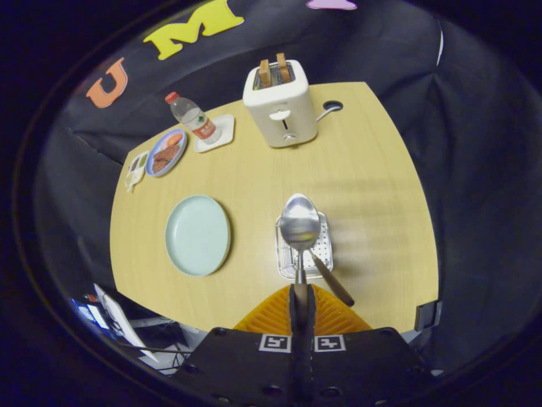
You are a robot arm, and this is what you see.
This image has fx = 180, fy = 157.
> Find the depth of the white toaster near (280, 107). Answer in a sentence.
The camera sees the white toaster near (280, 107) at a depth of 27.7 cm.
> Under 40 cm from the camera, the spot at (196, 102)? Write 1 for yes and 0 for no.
0
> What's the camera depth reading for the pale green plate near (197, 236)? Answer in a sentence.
In camera coordinates, the pale green plate near (197, 236) has a depth of 39.8 cm.
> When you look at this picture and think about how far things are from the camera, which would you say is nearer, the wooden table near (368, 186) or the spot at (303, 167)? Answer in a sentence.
For the wooden table near (368, 186) versus the spot at (303, 167), closer to the camera is the wooden table near (368, 186).
